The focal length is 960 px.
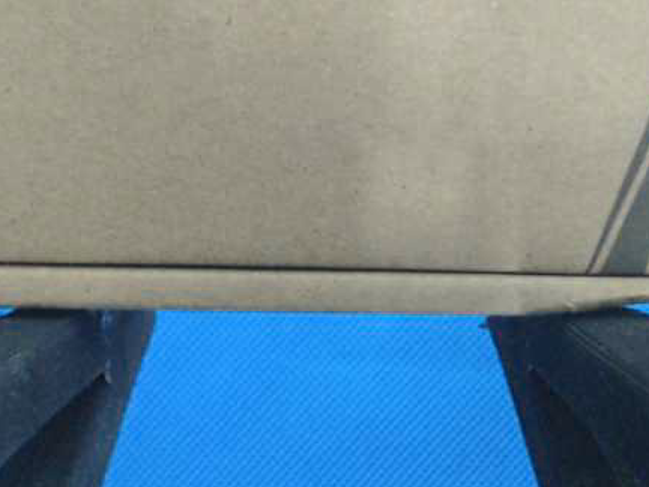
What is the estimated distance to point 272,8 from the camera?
10.7 centimetres

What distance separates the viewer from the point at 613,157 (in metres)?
0.114

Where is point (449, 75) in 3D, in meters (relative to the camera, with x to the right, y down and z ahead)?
(0.014, -0.019, 0.110)

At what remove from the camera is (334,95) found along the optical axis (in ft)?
0.362

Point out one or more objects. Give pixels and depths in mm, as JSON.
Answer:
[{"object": "box", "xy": [329, 75], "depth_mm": 110}]

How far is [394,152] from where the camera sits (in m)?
0.113

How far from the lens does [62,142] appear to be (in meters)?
0.112

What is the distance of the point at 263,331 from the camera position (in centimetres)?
19.3

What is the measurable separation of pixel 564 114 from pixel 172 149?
0.046m

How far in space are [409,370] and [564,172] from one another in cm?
8.6

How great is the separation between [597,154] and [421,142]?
0.021 metres

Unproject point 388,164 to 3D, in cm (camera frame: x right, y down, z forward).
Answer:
(0.8, -0.9, 11.3)

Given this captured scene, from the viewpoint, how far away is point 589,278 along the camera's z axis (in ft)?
0.390

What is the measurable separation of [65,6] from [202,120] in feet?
0.065

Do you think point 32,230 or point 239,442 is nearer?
point 32,230

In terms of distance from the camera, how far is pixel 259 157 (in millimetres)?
113

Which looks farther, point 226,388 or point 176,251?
point 226,388
